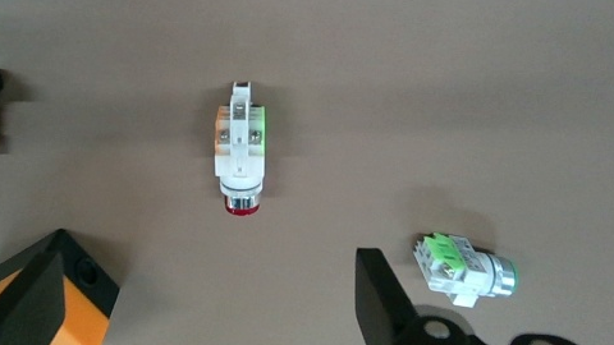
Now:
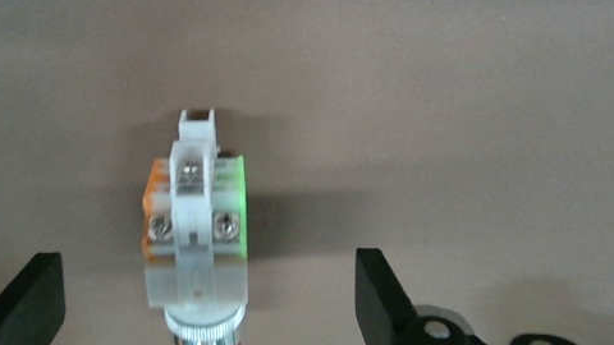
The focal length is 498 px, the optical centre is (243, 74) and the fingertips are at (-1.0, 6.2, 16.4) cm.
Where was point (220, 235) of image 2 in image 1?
[252, 140]
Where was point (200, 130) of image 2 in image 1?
[243, 91]
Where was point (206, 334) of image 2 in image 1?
[241, 194]
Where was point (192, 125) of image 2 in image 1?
[239, 88]
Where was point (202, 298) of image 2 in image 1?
[242, 173]
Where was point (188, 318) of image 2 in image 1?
[233, 185]
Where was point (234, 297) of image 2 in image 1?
[258, 175]
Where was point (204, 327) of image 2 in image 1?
[240, 191]
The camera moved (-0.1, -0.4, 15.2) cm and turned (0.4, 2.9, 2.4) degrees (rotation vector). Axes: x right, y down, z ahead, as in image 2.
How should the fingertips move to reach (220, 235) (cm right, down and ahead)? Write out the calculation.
Same point in image 1: (252, 140)
Lens distortion: small
Corrected for the turn = (252, 140) rotated by (-0.4, -2.9, -2.4) degrees = (230, 144)
Parallax in y = 144 - 235 = -91 px
Pixels from centre = 144 - 74 = 70 px
Depth = (focal length * move down - pixels from centre * move ahead) / parallax = (498 * (-0.4) - 70 * 15.2) / (-91) = (-199.2 - 1064) / (-91) = -1263.2 / (-91) = 13.9 cm
Right of the camera = (x - centre x) * depth / focal length = (220 - 243) * 13.9 / 498 = -0.6 cm
Down from the camera = (y - centre y) * depth / focal length = (235 - 74) * 13.9 / 498 = 4.5 cm
Offset = (right, down, depth) - fingertips = (-0.6, 4.5, 13.9) - (-1.0, 6.2, 16.4) = (0.4, -1.7, -2.5) cm
Would the fingertips close on that exact spot? no
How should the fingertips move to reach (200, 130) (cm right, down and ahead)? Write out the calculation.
Same point in image 1: (243, 91)
Lens distortion: small
Corrected for the turn = (243, 91) rotated by (-0.4, -2.9, -2.4) degrees = (219, 95)
Parallax in y = 95 - 130 = -35 px
Pixels from centre = 95 - 74 = 21 px
Depth = (focal length * move down - pixels from centre * move ahead) / parallax = (498 * (-0.4) - 21 * 15.2) / (-35) = (-199.2 - 319.2) / (-35) = -518.4 / (-35) = 14.8 cm
Right of the camera = (x - centre x) * depth / focal length = (200 - 243) * 14.8 / 498 = -1.3 cm
Down from the camera = (y - centre y) * depth / focal length = (130 - 74) * 14.8 / 498 = 1.7 cm
Offset = (right, down, depth) - fingertips = (-1.3, 1.7, 14.8) - (-1.0, 6.2, 16.4) = (-0.3, -4.5, -1.6) cm
Would the fingertips close on that exact spot? no
